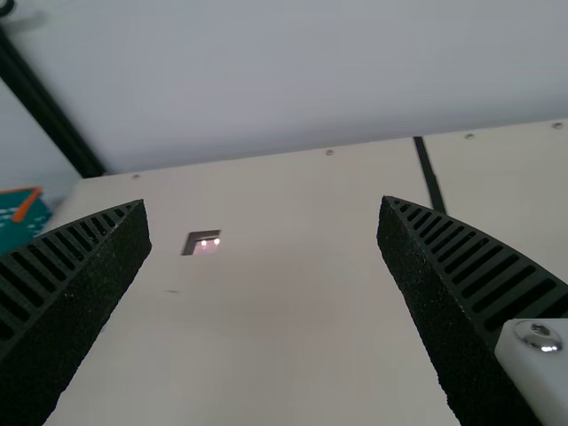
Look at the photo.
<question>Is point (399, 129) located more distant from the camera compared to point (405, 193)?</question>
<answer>Yes</answer>
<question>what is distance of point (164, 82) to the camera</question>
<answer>About 68.2cm from the camera.</answer>
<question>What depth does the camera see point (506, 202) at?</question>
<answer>51.9cm.</answer>
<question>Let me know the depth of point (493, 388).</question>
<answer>Close to 6.3cm.</answer>
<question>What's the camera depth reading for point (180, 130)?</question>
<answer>Close to 76.3cm.</answer>
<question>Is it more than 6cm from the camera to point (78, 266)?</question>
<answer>Yes</answer>
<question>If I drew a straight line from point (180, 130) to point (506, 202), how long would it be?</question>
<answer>About 63.4cm, straight-line.</answer>
